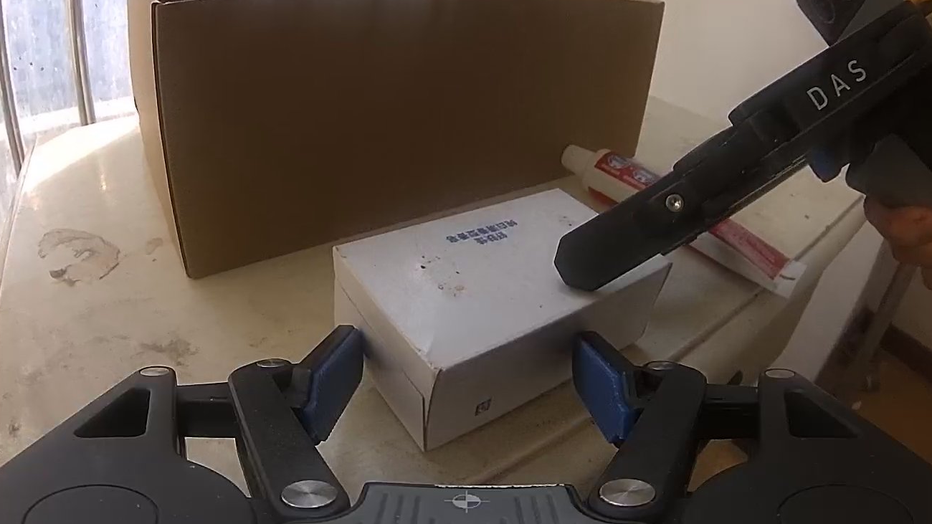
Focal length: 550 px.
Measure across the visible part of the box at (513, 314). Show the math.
Actual size ~ 5.7 cm
Opposite edges: (463, 213), (550, 388)
Size in pixels = sqrt((550 - 463)**2 + (388 - 213)**2) = 195 px
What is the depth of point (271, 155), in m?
0.190
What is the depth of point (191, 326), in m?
0.161
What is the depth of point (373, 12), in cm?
19.0
